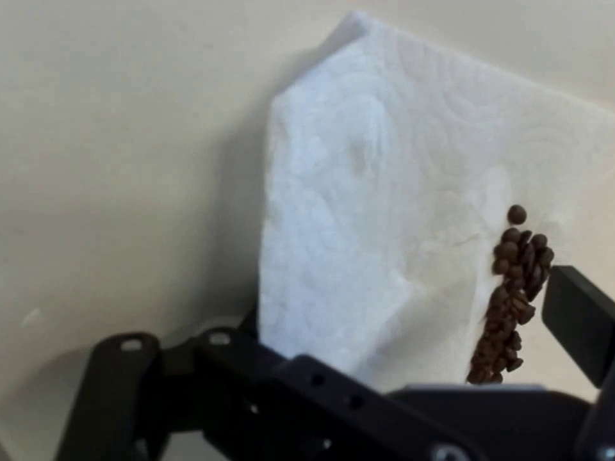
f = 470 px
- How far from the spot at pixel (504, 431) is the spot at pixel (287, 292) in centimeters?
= 7.2
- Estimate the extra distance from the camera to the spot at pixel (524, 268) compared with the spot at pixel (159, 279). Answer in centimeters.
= 7.4
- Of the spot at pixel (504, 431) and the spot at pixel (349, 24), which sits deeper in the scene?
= spot at pixel (349, 24)
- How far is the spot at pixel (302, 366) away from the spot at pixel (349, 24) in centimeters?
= 9.0
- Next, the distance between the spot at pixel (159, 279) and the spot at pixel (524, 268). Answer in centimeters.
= 15.3
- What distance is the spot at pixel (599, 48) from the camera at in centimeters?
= 19.4
